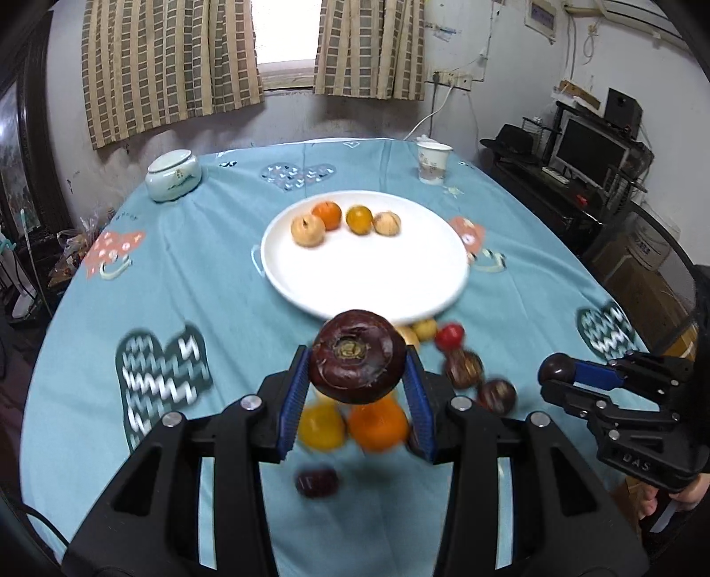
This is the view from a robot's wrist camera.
Measured from the camera, pixel (x=410, y=271) is 337 mm away.
Pixel (x=452, y=99) is farther from the camera than pixel (x=197, y=299) by 772 mm.
Of pixel (x=174, y=234) and the bare glazed white plate located at (x=368, y=284), the one in front from the camera's view is the bare glazed white plate located at (x=368, y=284).
Looking through the camera, pixel (x=468, y=120) is about 1143 mm away.
Along the camera's viewing axis, pixel (x=315, y=167) is 568 mm out.
The z-distance from the camera to pixel (x=500, y=126) is 1167 mm.
The 3D distance between pixel (x=468, y=120) and the bare glazed white plate located at (x=368, y=284) comes to 1305 mm.
Measured point to point, pixel (x=500, y=126) and pixel (x=452, y=99) are 341 mm apart.
